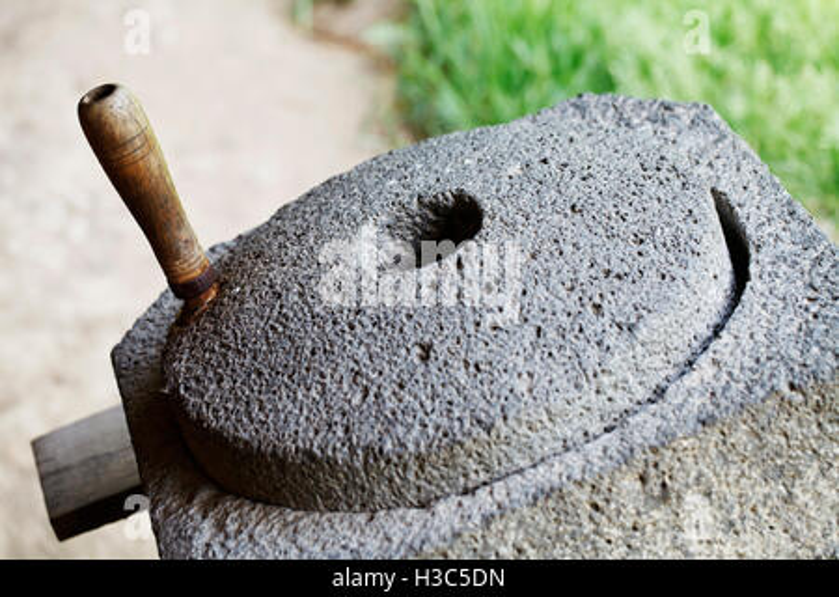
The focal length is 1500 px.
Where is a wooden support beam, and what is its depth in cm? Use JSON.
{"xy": [86, 472], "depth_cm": 101.7}
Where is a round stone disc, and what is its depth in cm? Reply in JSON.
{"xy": [461, 316], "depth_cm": 79.0}
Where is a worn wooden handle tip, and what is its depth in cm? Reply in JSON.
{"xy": [146, 187], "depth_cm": 80.0}
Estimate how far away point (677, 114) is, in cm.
93.1
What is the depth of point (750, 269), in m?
0.835
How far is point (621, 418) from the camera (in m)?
0.782
